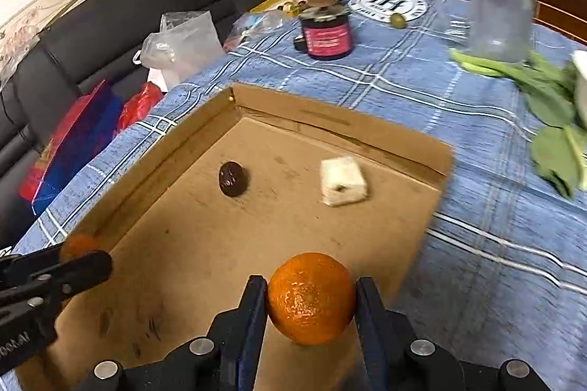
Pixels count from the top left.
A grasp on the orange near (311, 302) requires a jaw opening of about 1 in.
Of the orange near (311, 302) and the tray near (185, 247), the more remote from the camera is the tray.
